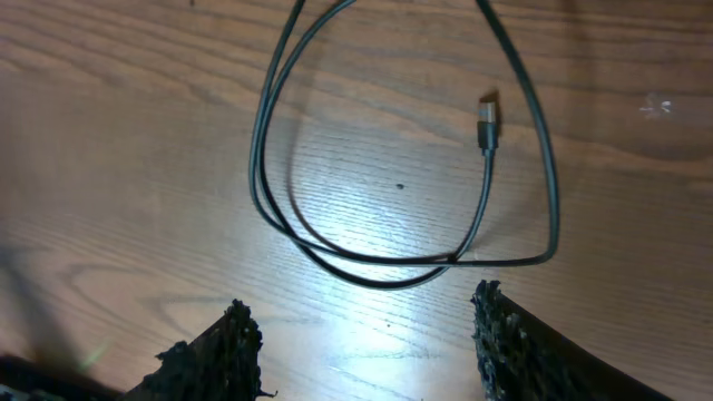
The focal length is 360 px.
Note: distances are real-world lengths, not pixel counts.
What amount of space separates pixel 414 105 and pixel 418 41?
0.040 metres

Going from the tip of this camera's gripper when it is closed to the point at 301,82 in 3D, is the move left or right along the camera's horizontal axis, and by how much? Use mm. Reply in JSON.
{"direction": "left", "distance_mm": 36}

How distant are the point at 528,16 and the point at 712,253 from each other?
19.4cm

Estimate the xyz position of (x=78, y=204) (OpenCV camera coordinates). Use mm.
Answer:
(-268, 5, 350)

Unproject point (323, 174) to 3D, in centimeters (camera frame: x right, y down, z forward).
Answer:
(-2.2, -1.9, 27.8)

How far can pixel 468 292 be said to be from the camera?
28.4cm

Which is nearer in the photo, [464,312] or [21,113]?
[464,312]

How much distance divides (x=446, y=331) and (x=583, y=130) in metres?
0.184

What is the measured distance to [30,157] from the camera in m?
0.342

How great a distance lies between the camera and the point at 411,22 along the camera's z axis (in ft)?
0.746

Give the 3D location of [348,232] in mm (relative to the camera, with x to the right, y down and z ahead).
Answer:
(-4, 27, 290)

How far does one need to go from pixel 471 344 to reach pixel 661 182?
22.5cm

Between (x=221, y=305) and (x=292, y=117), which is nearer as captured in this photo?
(x=292, y=117)

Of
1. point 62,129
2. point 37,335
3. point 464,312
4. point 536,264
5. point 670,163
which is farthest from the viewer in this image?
point 37,335

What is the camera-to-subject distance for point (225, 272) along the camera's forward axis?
336mm

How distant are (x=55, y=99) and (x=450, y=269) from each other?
365 mm

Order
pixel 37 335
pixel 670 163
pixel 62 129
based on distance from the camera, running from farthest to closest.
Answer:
pixel 37 335 > pixel 62 129 > pixel 670 163

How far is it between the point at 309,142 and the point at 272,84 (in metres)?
0.049

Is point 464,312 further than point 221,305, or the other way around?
point 221,305

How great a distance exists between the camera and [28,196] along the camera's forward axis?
1.187 feet

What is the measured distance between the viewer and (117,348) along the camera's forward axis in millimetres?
416

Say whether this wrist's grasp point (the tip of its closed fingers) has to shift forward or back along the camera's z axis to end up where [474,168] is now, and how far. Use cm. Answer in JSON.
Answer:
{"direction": "forward", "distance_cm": 15.5}

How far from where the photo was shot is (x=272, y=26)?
248 millimetres

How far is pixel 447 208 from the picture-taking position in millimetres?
264

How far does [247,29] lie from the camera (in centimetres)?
25.2

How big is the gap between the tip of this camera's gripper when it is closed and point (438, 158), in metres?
0.181

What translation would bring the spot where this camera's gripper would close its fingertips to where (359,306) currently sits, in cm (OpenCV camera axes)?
(0.6, 5.9, 22.0)
